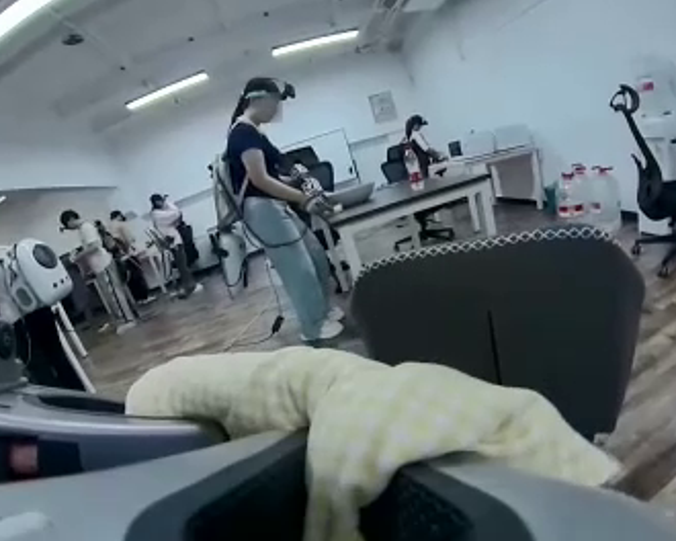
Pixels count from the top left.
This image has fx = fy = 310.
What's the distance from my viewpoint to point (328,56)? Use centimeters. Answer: 459.2 centimeters
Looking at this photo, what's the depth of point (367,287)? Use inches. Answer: 14.3 inches
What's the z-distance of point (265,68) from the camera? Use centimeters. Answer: 450.3 centimeters
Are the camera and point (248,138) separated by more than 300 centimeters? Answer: No
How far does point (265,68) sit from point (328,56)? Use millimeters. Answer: 1065 millimeters
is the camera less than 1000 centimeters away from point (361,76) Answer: Yes
